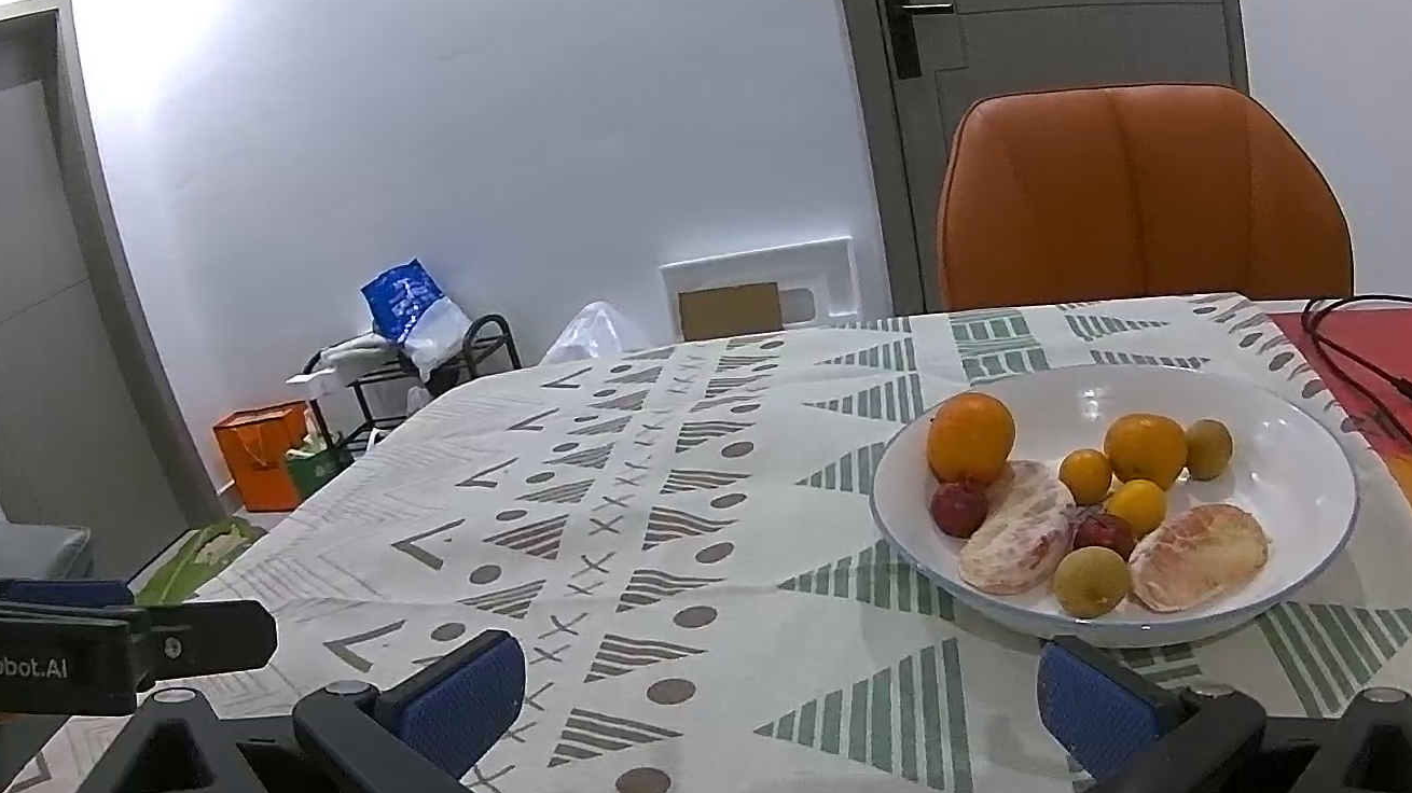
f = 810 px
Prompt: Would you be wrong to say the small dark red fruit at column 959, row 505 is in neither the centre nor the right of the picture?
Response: yes

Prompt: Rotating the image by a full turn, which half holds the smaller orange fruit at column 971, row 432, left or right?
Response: right

